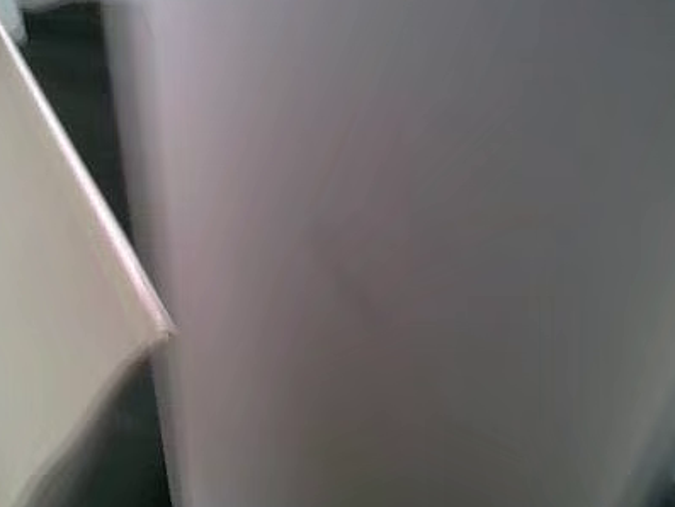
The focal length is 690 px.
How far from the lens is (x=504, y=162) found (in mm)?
54

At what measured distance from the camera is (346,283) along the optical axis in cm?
5.9

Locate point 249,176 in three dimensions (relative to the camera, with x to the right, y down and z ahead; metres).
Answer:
(-0.008, -0.007, 0.061)

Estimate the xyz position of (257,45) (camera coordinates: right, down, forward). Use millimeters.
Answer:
(-7, -17, 57)

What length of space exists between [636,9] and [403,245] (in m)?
0.024

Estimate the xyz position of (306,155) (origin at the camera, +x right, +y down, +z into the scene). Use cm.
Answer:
(-0.3, -0.8, 5.7)

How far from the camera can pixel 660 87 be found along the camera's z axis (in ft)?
0.178

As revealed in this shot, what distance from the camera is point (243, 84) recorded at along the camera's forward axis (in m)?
0.059

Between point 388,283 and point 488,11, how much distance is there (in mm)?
22

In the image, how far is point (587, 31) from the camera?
0.052 m

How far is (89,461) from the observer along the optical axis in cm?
5.9

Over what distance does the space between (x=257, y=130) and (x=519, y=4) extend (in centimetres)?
2.3

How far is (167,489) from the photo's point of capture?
5.9 centimetres

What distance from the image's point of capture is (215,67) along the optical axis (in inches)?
2.40

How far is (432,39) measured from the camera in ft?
0.172

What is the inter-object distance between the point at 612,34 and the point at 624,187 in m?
0.012

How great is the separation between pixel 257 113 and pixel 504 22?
0.069 feet
